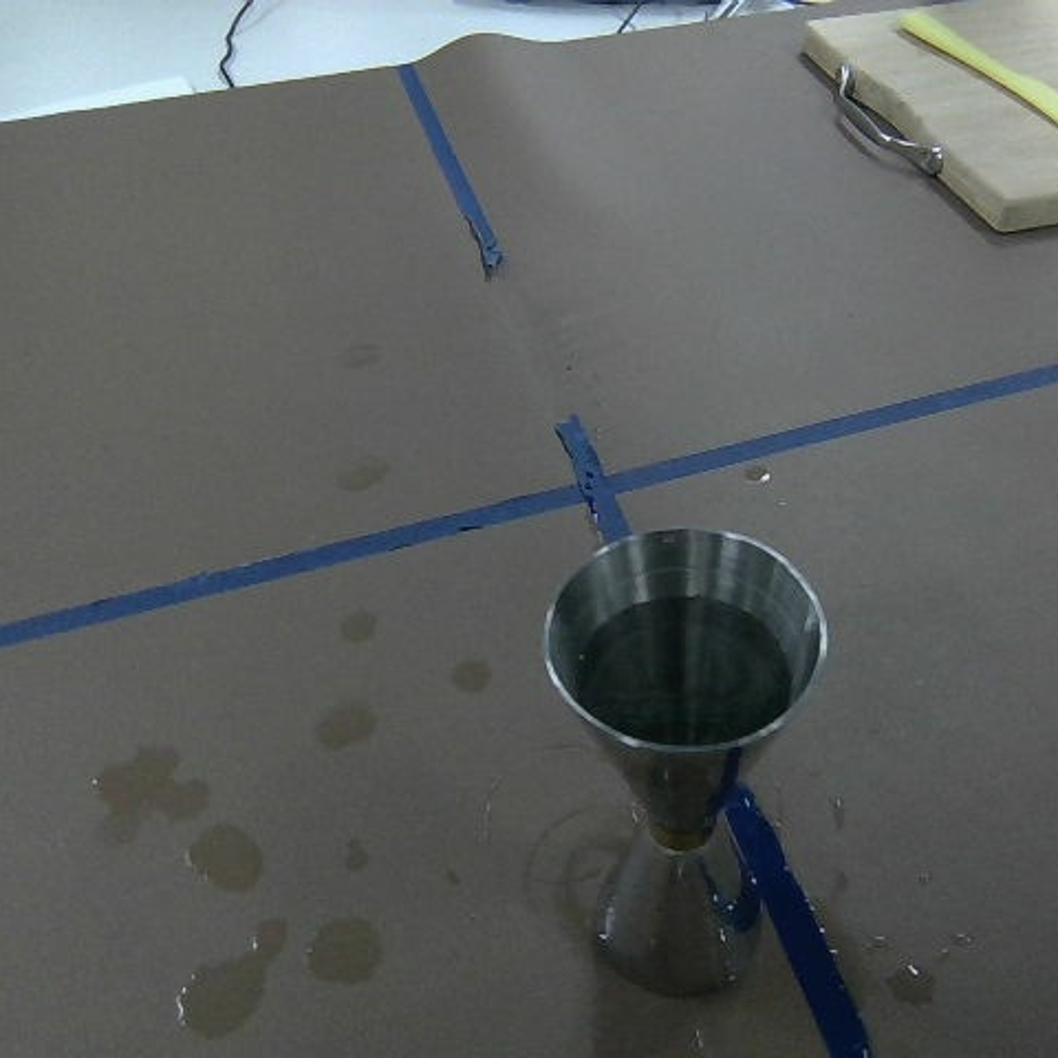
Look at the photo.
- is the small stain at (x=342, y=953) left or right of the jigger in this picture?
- left
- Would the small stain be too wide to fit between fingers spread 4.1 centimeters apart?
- no
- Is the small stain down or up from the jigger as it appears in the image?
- down
